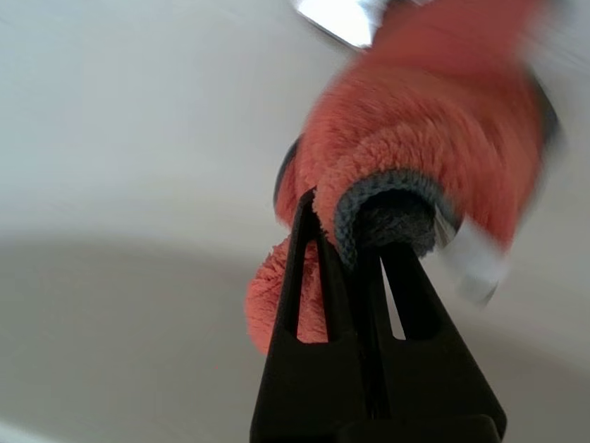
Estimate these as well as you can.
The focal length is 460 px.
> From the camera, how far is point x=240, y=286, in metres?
0.283 m
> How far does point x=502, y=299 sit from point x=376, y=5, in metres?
0.163 m
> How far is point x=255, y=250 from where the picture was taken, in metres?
0.277 m
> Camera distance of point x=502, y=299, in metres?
0.242 m
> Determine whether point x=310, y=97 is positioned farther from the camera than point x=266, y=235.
no
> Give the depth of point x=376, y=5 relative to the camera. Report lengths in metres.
0.194 m
